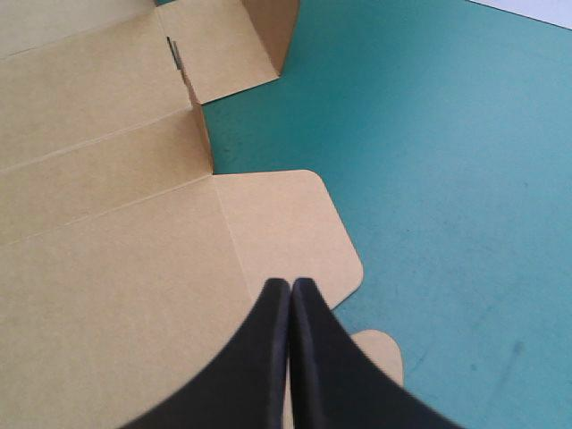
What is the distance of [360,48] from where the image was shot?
51.1 cm

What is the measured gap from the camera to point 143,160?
0.462 m

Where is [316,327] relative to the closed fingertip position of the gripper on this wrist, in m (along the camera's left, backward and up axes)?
(-0.005, 0.031, 0.005)

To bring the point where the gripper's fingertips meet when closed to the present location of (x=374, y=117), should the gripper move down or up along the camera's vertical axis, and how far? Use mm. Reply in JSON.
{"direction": "up", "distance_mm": 112}

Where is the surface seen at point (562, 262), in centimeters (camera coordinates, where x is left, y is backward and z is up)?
(-22.7, -36.5, -5.6)

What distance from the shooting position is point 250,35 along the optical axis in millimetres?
539

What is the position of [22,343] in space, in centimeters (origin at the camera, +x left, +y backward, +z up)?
(22.3, -38.0, -12.8)

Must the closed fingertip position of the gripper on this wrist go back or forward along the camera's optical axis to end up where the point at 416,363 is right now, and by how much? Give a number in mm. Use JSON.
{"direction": "forward", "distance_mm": 217}

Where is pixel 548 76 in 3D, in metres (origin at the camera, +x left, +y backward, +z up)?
(-0.273, -0.462, 0.122)

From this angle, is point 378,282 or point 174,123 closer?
point 378,282

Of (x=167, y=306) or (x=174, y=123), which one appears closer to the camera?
(x=167, y=306)

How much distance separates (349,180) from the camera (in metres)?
0.426

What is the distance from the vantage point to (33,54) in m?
0.564

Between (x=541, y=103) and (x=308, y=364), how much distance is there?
1.516ft

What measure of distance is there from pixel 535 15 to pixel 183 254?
18.51 inches

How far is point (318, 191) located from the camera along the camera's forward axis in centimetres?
42.3

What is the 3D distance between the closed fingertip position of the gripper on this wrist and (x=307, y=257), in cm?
27.0

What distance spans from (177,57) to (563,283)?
45.2 cm

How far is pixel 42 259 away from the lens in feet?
1.369

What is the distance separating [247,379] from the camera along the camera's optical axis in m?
0.072

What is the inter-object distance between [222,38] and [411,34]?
225 mm

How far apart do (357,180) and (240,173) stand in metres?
0.115

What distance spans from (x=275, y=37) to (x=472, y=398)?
15.50 inches

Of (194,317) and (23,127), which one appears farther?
(23,127)

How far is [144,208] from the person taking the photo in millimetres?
433
